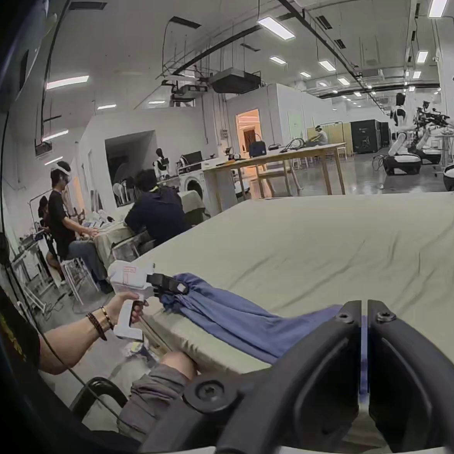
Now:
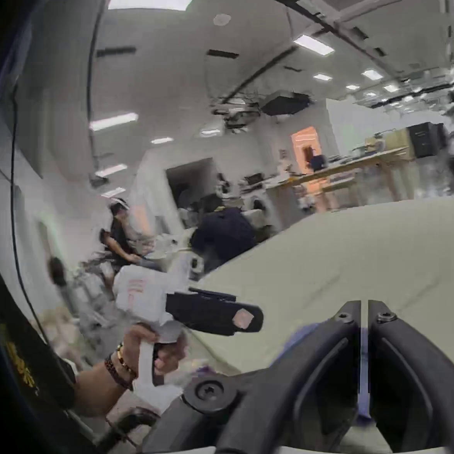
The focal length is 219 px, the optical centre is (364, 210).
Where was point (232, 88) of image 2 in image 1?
[186, 59]
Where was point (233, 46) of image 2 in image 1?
[197, 16]
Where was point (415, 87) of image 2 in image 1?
[367, 83]
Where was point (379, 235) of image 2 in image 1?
[307, 225]
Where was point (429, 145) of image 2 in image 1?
[370, 142]
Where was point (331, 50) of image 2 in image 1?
[292, 36]
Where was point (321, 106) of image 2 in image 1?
[270, 90]
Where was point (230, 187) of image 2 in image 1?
[168, 165]
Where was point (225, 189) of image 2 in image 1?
[162, 166]
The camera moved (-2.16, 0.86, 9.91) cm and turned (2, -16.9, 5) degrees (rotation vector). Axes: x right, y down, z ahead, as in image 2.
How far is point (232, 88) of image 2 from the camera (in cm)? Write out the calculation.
In image 1: (186, 59)
Lens distortion: too large to triangulate
Estimated depth ≈ 584.4 cm
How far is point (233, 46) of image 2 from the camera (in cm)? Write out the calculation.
In image 1: (197, 16)
Lens distortion: too large to triangulate
Estimated depth ≈ 447.3 cm
